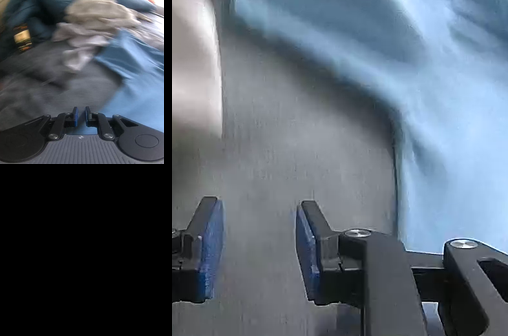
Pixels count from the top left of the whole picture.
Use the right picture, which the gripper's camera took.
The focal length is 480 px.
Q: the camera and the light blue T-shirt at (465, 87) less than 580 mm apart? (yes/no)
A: yes
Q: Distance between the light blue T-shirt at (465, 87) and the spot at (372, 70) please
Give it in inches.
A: Roughly 3.2 in in a straight line.
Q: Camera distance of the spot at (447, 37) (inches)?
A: It's about 12.1 in away.
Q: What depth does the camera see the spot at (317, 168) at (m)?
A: Estimated at 0.216 m.
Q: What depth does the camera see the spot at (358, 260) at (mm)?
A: Estimated at 105 mm.
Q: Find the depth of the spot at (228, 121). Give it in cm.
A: 19.4 cm.
